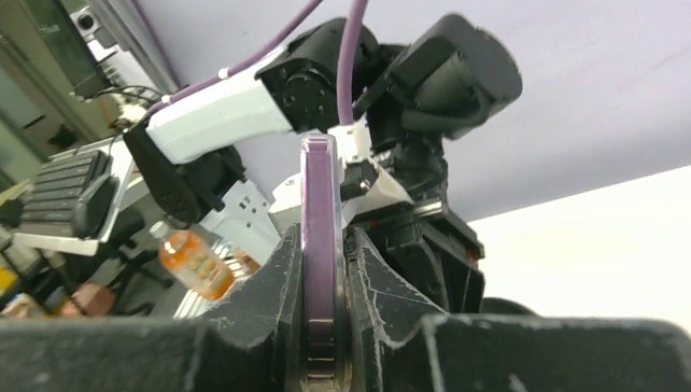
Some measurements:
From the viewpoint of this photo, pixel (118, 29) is 0.725 metres away.
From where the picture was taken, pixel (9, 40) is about 4.579 metres away.
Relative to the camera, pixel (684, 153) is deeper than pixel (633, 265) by 0.124 metres.
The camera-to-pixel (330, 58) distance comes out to 0.314 metres.
